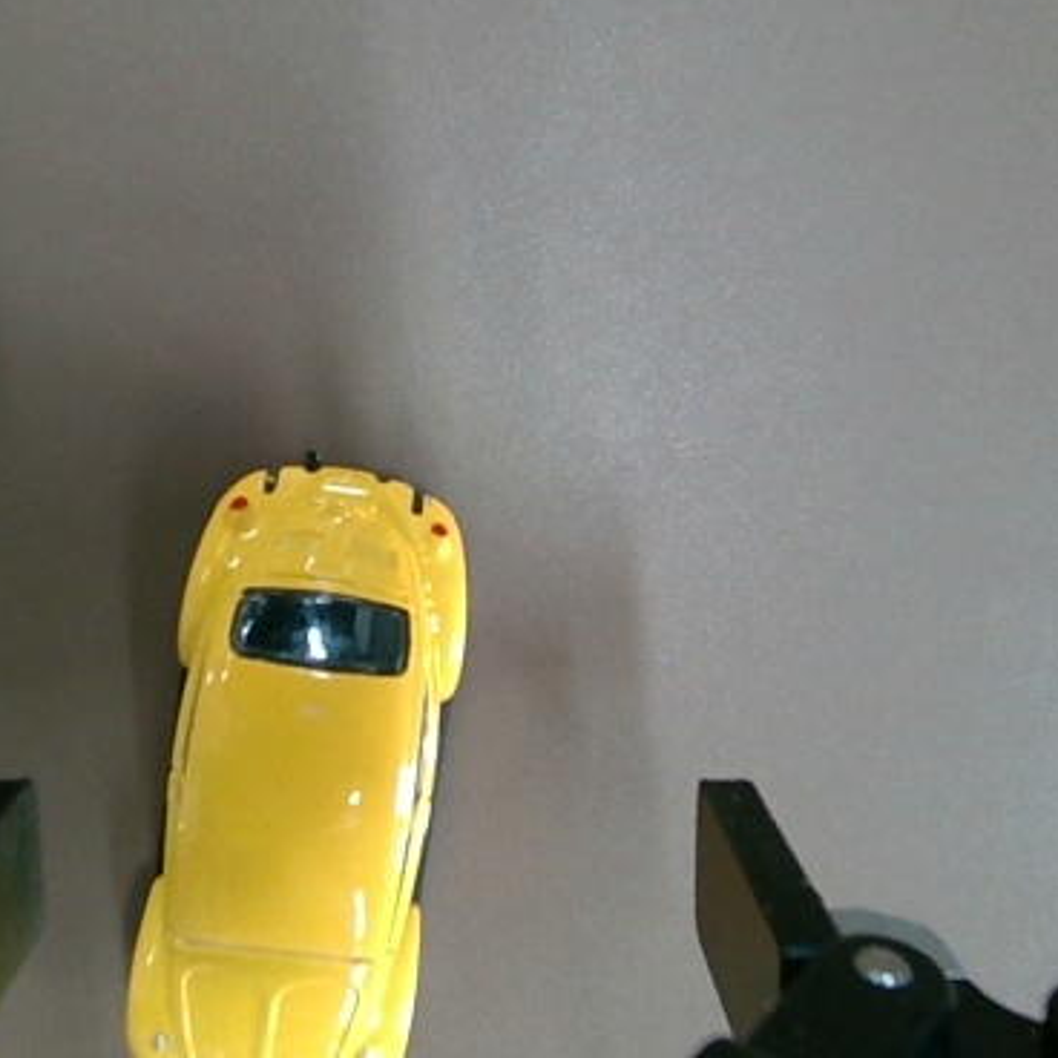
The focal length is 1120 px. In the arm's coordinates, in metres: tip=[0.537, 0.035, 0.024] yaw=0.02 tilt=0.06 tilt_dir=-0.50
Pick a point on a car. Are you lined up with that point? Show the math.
Car: pixel (303, 783)
Where the gripper would land: (370, 801)
Offset right in the picture ≈ -0.010 m
Offset up in the picture ≈ 0.004 m
Picture right, in the arm's axes = (cos(yaw), sin(yaw)) = (cos(0.02), sin(0.02)) = (1.000, 0.020)
Picture up, in the arm's axes = (-sin(yaw), cos(yaw)) = (-0.020, 1.000)
Move = offset right × picture right + offset up × picture up = -0.010 × (1.000, 0.020) + 0.004 × (-0.020, 1.000) = (-0.010, 0.004) m
Goal = tip + move = (0.537, 0.035) + (-0.010, 0.004) = (0.527, 0.039) m
Length of the move = √((-0.010)² + 0.004²) = 0.011 m
Lined up (within 0.02 m)? 0.011 < 0.02, so yes
